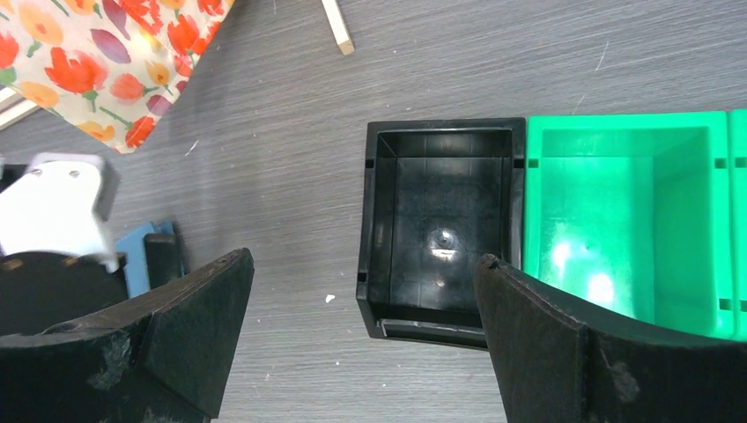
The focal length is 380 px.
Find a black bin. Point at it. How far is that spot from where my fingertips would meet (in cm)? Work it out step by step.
Where the fingertips would meet: pixel (361, 262), depth: about 14.9 cm
Black bin: pixel (444, 165), depth: about 36.2 cm
Ahead = object depth - fingertip depth = 36.2 - 14.9 = 21.3 cm
Right of the fingertips: about 7.5 cm
Down from the fingertips: about -6.7 cm
Distance = sqrt(ahead^2 + right^2 + down^2) = sqrt(21.3^2 + 7.5^2 + (-6.7)^2) = 23.6 cm
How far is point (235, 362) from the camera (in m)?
0.400
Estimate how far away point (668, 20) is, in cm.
32.7
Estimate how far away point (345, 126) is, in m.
0.395
